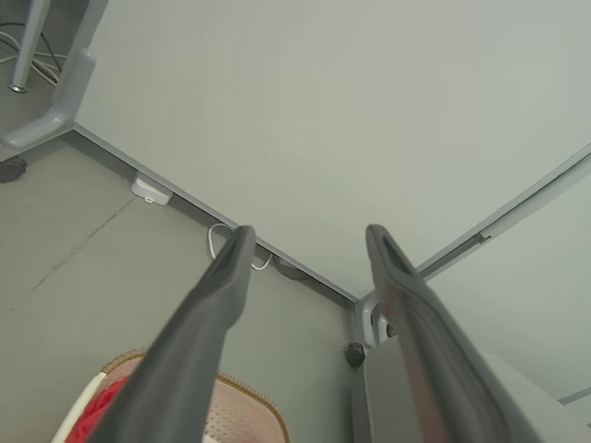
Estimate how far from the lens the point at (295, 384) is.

Approx. 720 mm.

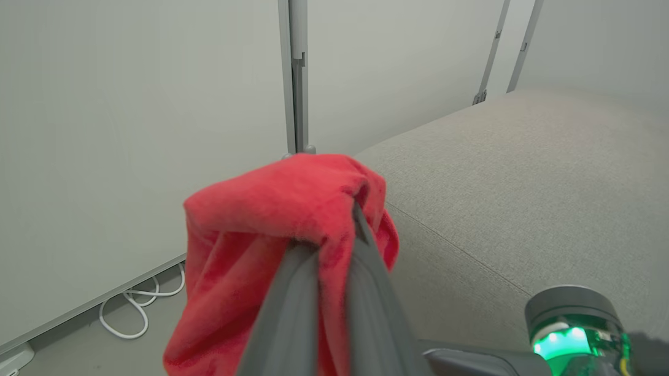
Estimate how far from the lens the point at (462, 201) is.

Approx. 475 mm.

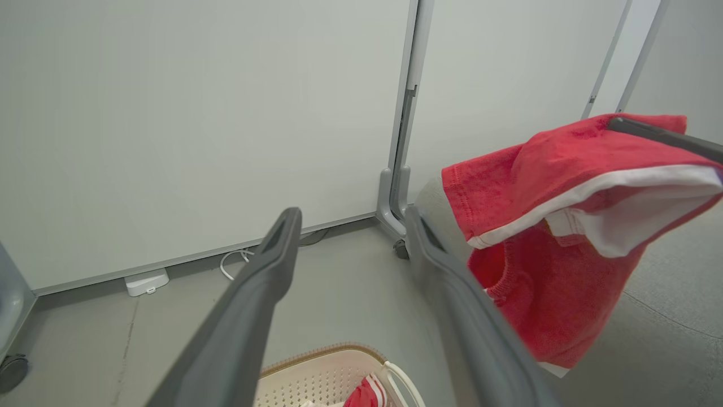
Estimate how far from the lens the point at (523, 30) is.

Approx. 900 mm.

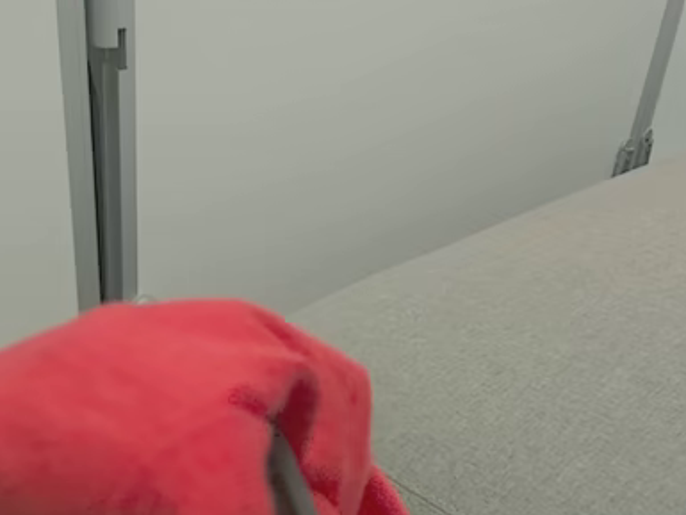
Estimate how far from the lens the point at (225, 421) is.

Approx. 84 mm.

